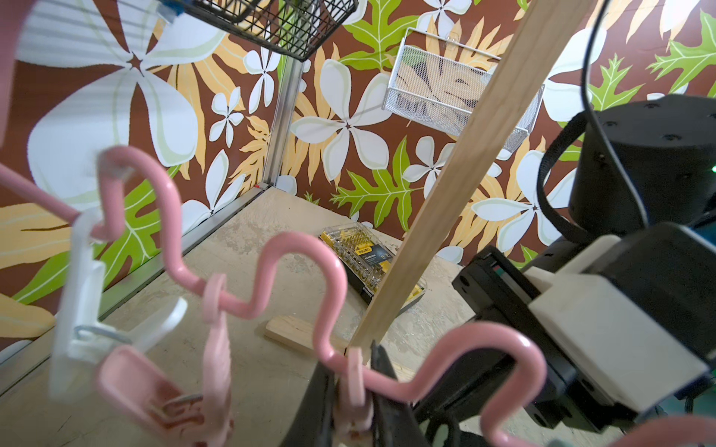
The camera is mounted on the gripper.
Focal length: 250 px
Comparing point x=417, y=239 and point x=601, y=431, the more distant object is point x=417, y=239.
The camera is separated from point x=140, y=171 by 3 inches.
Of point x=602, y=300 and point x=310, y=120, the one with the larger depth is point x=310, y=120.
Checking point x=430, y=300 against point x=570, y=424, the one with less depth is point x=570, y=424.
